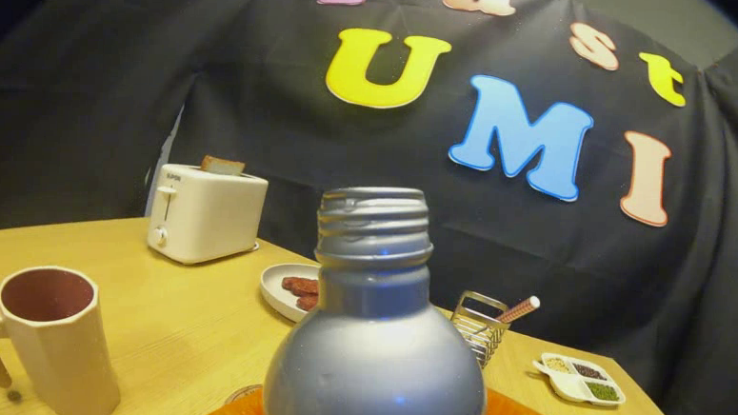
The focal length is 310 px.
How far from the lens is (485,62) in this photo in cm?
65.7

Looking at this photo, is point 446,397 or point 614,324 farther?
point 614,324

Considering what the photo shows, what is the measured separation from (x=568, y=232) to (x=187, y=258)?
0.731 metres

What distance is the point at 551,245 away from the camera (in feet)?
1.939

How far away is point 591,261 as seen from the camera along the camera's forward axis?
0.564 meters

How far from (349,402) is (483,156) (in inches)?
25.96

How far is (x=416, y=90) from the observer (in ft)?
2.246

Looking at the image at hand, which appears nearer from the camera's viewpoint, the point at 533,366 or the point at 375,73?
the point at 533,366

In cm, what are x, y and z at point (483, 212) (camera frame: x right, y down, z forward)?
(24.1, 0.7, 63.2)

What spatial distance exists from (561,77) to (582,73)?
0.264 ft

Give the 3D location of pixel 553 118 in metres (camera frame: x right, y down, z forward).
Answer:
(0.421, -0.257, 0.611)

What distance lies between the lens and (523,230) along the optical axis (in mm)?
609

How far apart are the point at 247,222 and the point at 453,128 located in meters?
0.482

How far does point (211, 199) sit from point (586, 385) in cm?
66.0

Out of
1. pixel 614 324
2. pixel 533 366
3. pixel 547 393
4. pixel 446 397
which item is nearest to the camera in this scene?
pixel 446 397

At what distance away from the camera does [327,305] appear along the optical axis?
0.078 metres

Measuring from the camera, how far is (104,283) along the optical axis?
11.36 inches

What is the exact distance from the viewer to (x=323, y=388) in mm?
61

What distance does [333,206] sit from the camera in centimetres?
7.9

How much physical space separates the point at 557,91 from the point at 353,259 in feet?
2.599

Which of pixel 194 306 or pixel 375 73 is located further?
pixel 375 73

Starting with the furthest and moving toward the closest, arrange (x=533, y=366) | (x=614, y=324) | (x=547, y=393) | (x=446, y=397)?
(x=614, y=324) > (x=533, y=366) > (x=547, y=393) > (x=446, y=397)

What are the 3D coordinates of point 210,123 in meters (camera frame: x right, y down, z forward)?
(-0.456, -0.303, 0.808)
